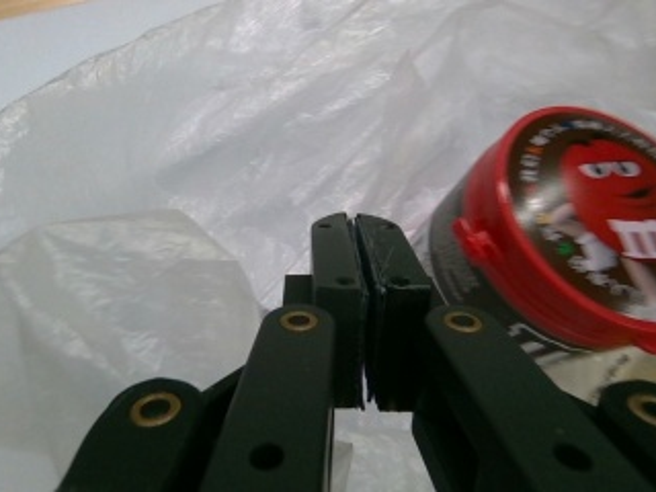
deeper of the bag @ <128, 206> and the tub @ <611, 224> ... the bag
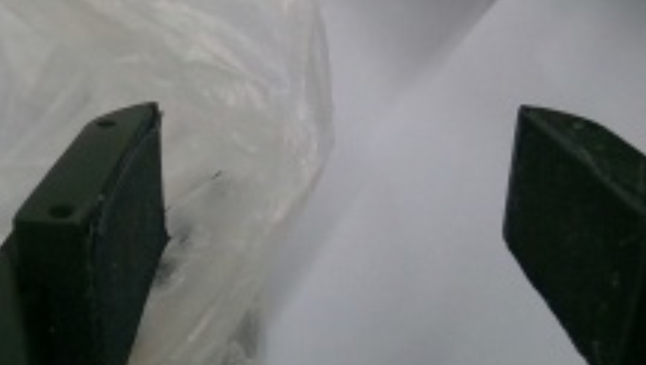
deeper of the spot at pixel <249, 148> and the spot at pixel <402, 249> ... the spot at pixel <402, 249>
